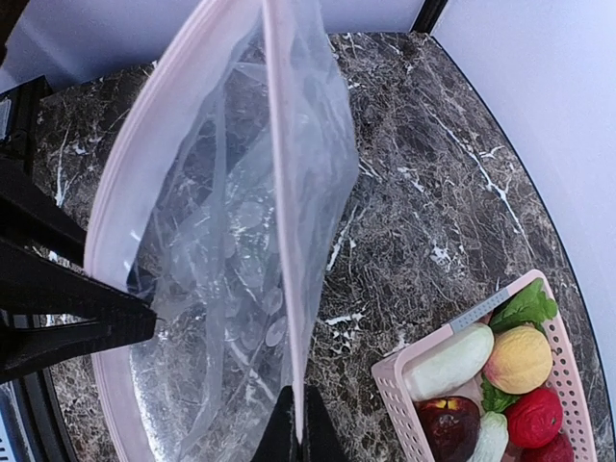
The depth of pixel (353, 347) is 0.317 m.
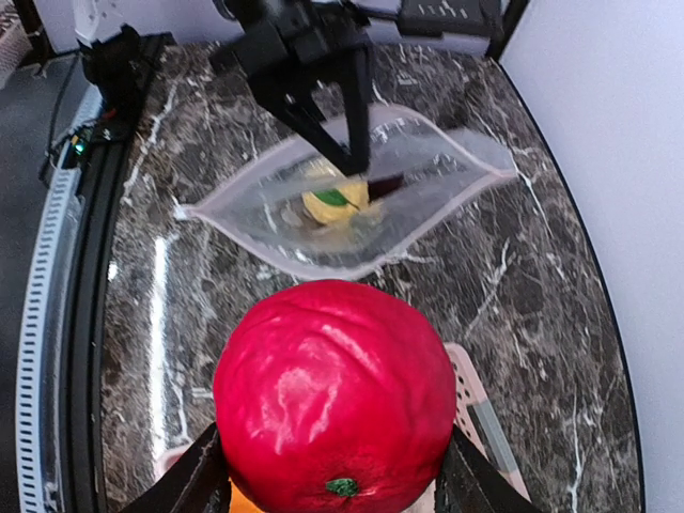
The depth of pixel (473, 125) is 0.575 m.
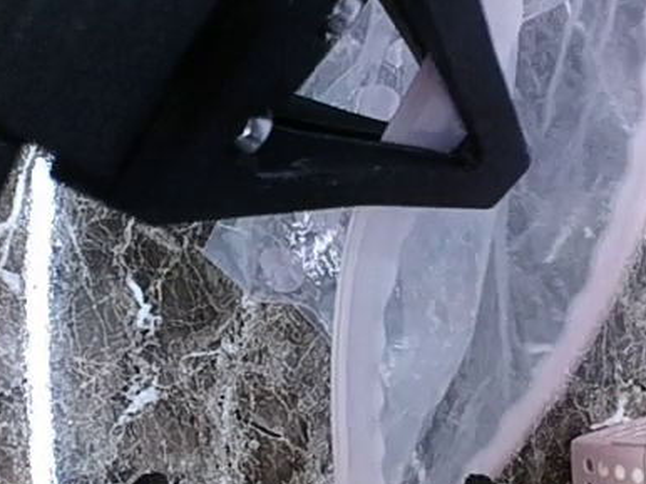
The depth of pixel (285, 349) is 0.293 m.
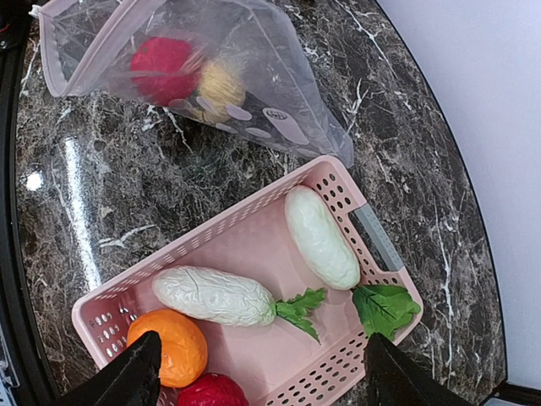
The depth of pixel (375, 243) is 0.284 m.
